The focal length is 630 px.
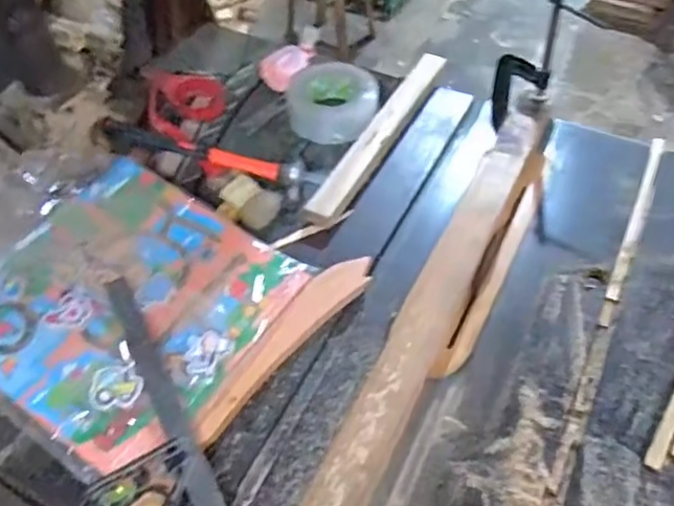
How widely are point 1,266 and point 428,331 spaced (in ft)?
1.577

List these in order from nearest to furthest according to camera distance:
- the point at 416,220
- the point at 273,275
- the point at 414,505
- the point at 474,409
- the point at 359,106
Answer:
the point at 414,505 < the point at 474,409 < the point at 273,275 < the point at 416,220 < the point at 359,106

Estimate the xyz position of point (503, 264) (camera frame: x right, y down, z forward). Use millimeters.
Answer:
(202, 14, 756)

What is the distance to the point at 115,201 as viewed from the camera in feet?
2.515

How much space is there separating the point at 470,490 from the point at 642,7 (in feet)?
8.324

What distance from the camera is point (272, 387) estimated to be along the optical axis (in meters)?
0.674

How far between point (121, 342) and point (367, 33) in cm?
219.5

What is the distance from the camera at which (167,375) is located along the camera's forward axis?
65.1cm

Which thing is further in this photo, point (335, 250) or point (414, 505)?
point (335, 250)

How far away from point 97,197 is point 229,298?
8.27 inches

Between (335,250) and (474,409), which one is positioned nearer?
(474,409)

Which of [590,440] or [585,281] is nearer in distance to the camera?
[590,440]

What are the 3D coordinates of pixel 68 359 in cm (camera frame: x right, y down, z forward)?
(-27.7, 11.0, 65.5)

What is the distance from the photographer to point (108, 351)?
656 millimetres

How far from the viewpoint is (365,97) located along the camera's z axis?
905 millimetres

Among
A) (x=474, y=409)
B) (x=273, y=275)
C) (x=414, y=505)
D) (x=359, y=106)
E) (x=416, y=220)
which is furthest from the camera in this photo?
(x=359, y=106)

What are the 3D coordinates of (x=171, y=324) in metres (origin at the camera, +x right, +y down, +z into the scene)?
(-0.180, 0.077, 0.686)

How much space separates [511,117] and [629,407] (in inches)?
16.53

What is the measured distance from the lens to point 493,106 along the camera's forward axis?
952 mm

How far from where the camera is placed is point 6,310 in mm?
684

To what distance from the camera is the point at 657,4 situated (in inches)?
98.23

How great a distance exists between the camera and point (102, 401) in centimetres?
63.2

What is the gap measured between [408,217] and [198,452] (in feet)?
1.278
